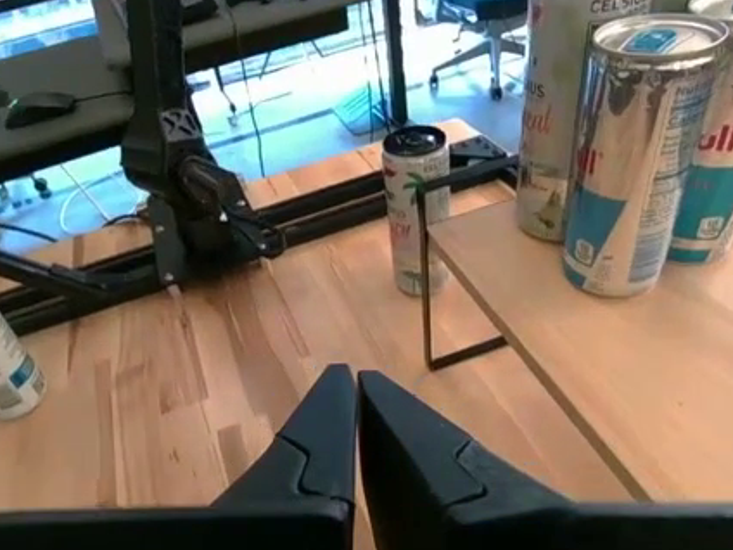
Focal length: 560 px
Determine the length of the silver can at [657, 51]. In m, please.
0.140 m
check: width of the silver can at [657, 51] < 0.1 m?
yes
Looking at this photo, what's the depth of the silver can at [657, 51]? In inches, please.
9.3 in
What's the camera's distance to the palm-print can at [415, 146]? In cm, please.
47.2 cm
